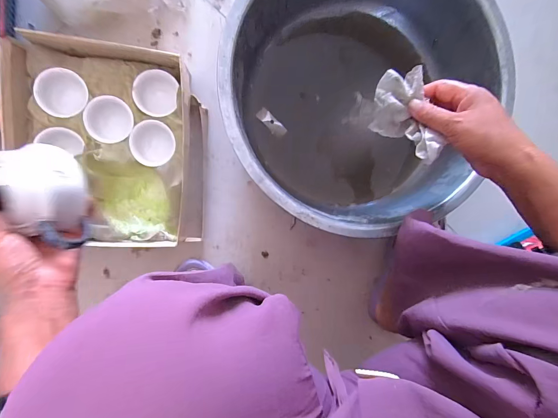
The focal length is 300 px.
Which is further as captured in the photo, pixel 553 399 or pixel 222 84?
pixel 222 84

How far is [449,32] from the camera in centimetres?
45.5

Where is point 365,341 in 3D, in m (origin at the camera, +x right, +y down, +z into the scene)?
(0.159, 0.247, 0.547)

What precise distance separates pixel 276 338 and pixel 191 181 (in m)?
0.36

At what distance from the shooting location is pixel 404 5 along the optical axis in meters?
0.47

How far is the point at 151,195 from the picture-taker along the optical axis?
473 mm

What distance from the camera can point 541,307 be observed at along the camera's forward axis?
0.586 feet

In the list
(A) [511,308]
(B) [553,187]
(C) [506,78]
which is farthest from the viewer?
(C) [506,78]

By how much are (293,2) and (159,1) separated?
21.5cm

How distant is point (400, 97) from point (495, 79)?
18.9 cm

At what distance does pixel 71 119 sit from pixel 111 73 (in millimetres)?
86

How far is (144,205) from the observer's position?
0.47 meters

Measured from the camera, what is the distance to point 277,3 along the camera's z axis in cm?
42.2

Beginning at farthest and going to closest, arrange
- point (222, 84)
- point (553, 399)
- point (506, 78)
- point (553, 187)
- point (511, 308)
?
1. point (506, 78)
2. point (222, 84)
3. point (553, 187)
4. point (511, 308)
5. point (553, 399)

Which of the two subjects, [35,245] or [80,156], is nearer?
[35,245]

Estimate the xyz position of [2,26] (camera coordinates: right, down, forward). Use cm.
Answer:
(-35.9, -23.5, 39.5)

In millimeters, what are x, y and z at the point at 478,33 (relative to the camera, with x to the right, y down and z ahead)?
(284, -250, 425)

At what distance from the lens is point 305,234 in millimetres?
522

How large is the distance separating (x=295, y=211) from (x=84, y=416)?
29.4cm

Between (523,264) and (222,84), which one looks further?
(222,84)

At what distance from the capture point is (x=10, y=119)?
396 millimetres

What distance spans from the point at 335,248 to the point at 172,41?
0.44 meters

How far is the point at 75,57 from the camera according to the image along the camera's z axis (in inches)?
16.78
